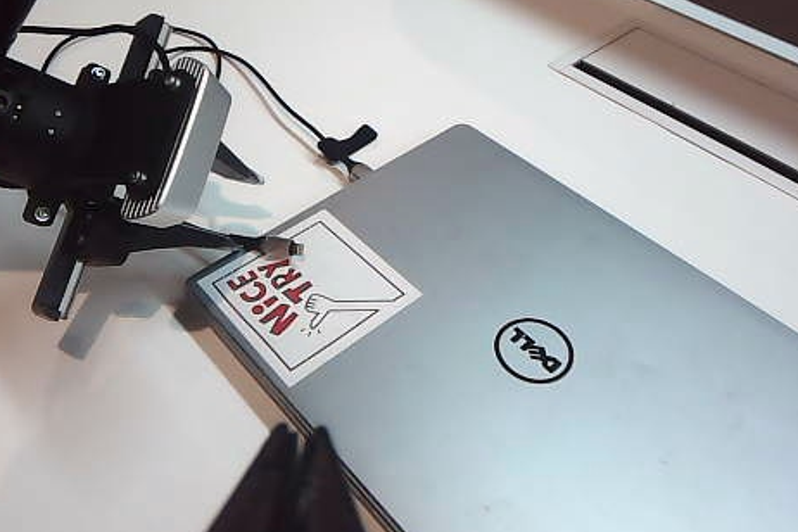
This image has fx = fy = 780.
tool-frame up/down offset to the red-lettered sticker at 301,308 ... 8.3 inches down
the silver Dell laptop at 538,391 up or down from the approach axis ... down
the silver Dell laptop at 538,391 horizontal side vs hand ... right
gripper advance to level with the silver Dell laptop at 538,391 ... 8.2 inches
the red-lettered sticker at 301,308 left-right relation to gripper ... left
